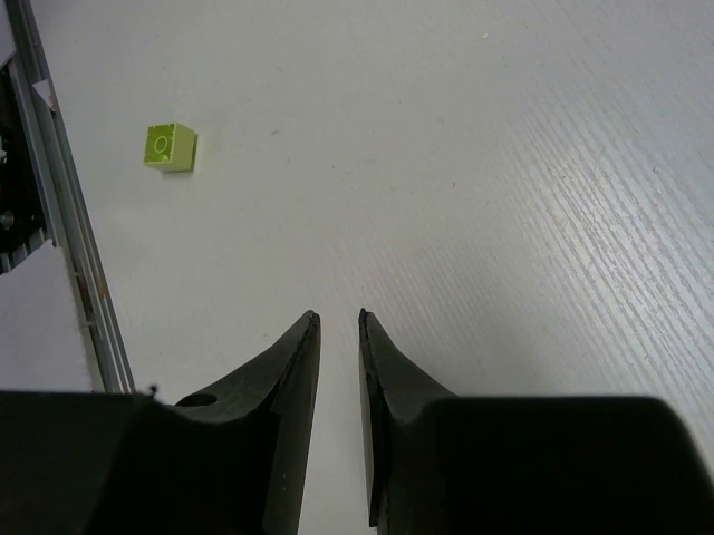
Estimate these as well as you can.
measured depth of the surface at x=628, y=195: 21.6 centimeters.
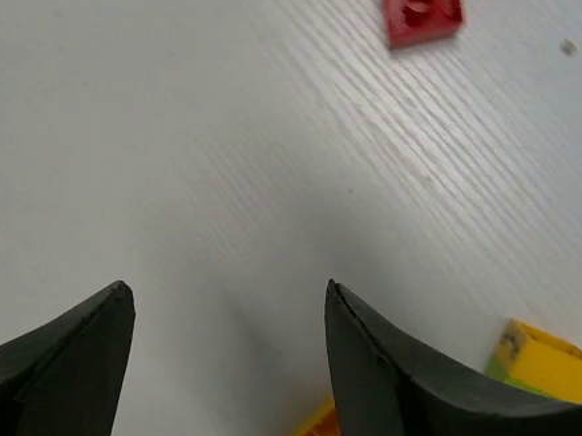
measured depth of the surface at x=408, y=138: 25.5 centimeters.
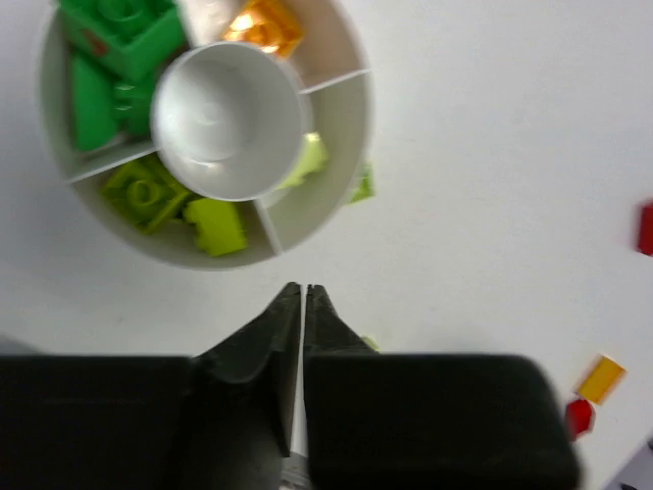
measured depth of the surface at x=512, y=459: 2.9 centimeters.
